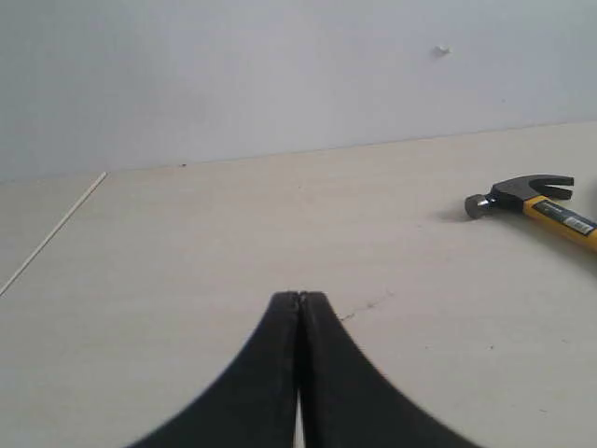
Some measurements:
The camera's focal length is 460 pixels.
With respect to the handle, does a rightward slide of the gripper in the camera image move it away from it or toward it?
toward it
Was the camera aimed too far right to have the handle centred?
no
